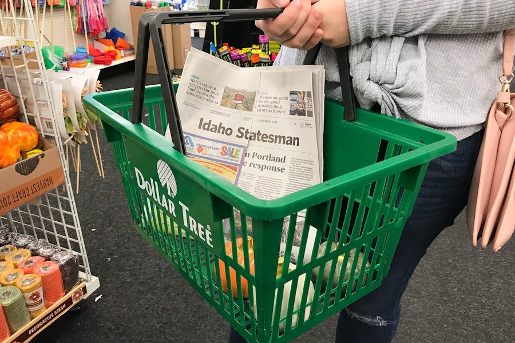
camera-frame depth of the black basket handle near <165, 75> 94.9 centimeters from the camera.
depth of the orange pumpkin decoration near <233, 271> 106.6 centimeters from the camera.
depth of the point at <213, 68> 111.8 centimeters from the camera.
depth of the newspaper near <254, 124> 116.5 centimeters from the camera.
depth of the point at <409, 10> 103.4 centimeters from the camera.
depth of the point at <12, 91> 169.2 centimeters from the camera.
